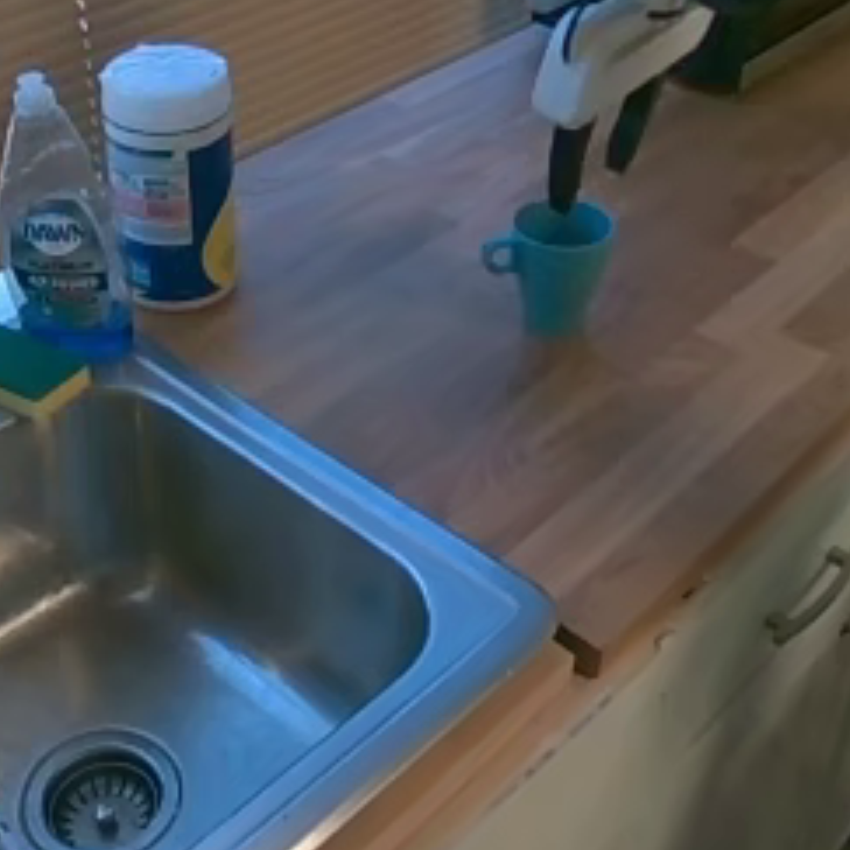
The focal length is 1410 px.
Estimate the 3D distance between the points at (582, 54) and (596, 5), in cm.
3.4
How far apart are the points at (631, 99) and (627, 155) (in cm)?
4.7
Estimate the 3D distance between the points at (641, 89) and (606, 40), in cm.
14.9
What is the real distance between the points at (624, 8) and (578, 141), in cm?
10.4
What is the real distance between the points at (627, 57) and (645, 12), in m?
0.03
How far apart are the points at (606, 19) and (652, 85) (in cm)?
14.8
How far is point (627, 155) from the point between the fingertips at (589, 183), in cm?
4.2
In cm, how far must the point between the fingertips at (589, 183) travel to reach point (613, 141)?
4.4
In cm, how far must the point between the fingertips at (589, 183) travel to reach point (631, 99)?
7.1
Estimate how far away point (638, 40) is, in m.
0.97
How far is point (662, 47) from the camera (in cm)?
100.7
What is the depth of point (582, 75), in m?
0.92
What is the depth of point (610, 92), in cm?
97.0
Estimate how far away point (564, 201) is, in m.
1.03
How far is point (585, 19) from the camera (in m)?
0.92
